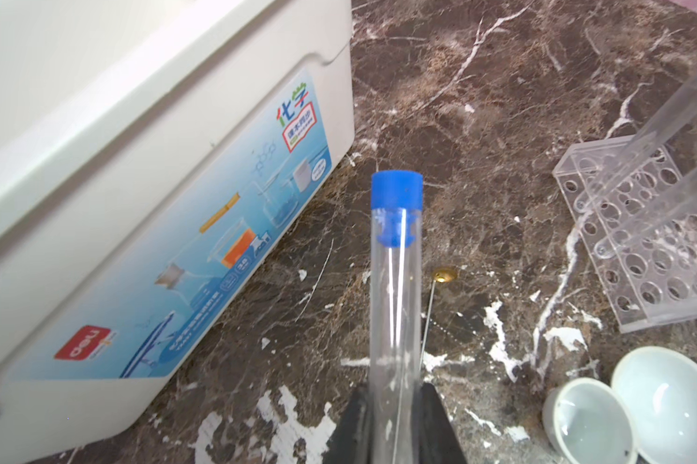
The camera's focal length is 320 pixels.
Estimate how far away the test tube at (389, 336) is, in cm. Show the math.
Physical span ≈ 1.4 cm
Edge pixels: (370, 336), (419, 337)
Span in pixels = √((419 − 370)² + (337 − 336)²) = 49 px
Distance from the camera = focal length × physical span / span in pixels = 320 × 1.4 / 49 = 9.1 cm
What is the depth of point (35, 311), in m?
0.113
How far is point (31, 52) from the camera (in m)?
0.219
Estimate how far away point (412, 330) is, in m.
0.089
